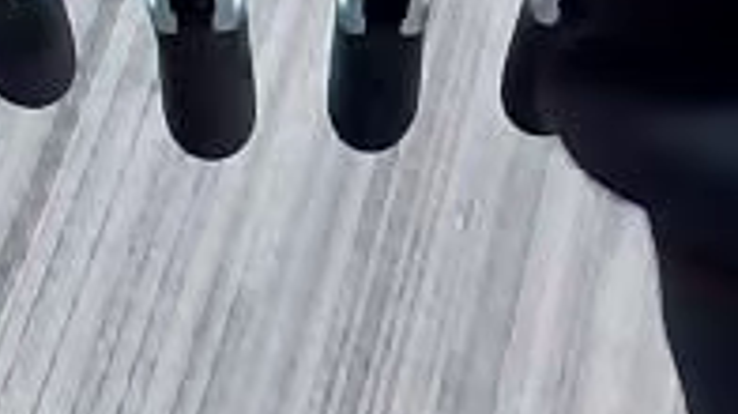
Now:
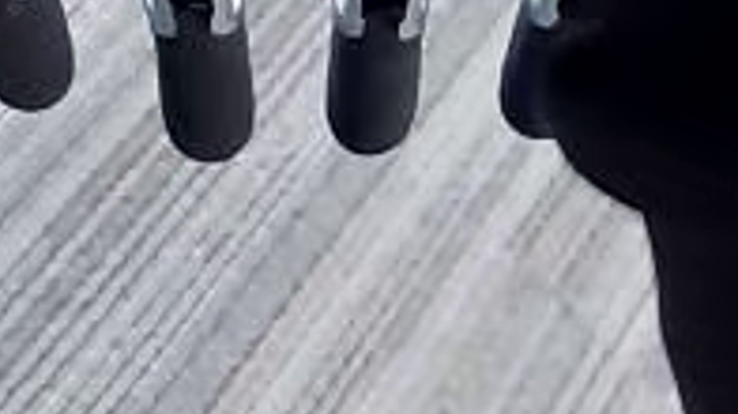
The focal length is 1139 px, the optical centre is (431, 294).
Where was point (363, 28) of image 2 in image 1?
on the gripper
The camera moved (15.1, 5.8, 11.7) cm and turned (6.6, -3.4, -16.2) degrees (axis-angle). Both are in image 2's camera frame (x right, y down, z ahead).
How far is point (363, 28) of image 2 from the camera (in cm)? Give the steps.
In image 1: it moves with the camera, so can't triangulate
Estimated depth ≈ 15.7 cm
